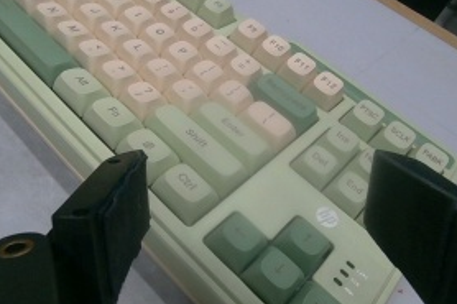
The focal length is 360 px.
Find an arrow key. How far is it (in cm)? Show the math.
Position in the image: (275, 271)
Edges: (256, 259), (292, 295)
Size in the image = √((292 - 256)² + (295 - 259)²) = 51 px
Physical size ≈ 1.8 cm
Distance from the camera = focal length · physical size / size in the image = 360 · 1.8 / 51 = 12.7 cm
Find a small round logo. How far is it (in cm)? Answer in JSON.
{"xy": [326, 217], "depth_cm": 15.4}
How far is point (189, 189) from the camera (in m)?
0.140
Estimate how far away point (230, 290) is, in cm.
12.6
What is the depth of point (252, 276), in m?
0.128
